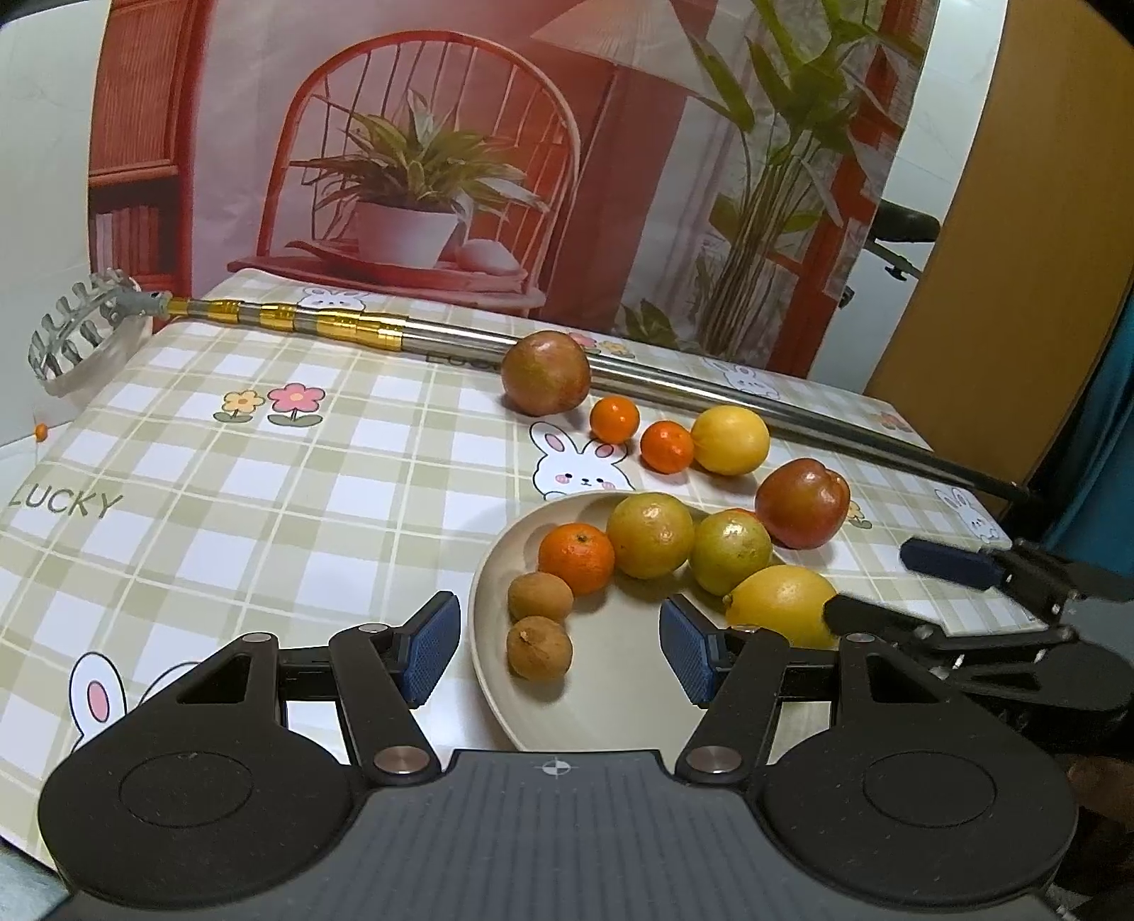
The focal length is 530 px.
(1) Taking the lemon near 731,443 as the fixed target, in which direction, right or left, must the reddish-brown fruit near 546,374 travel within the frame?
1) right 2) left
Solution: 1)
(2) What camera-frame translation would place the red fruit near 803,504 exactly where the reddish-brown fruit near 546,374 is (left/right, up/down, forward/back)?
1) right: 17 cm / down: 9 cm / forward: 4 cm 2) left: 17 cm / up: 9 cm / forward: 4 cm 3) left: 17 cm / down: 9 cm / forward: 4 cm 4) right: 17 cm / up: 9 cm / forward: 4 cm
Solution: 2)
(3) If the lemon near 731,443 stays put, does the beige plate near 610,702 need a nudge closer to the camera or farther from the camera to meet it?
1) farther 2) closer
Solution: 1)
(4) To end up at the beige plate near 610,702, should the red fruit near 803,504 be nudged left or right?
1) left 2) right
Solution: 1)
(5) Does the reddish-brown fruit near 546,374 stay within the width that fits between gripper fingers opened to 10 cm?
1) No 2) Yes
Solution: 2)
(6) The reddish-brown fruit near 546,374 remains still. In the picture, must the beige plate near 610,702 travel down or up to get to it?
1) up 2) down
Solution: 1)
(7) Taking the long metal pole near 681,387 as the reference, is the beige plate near 610,702 farther or closer from the camera's point of view?
1) closer 2) farther
Solution: 1)
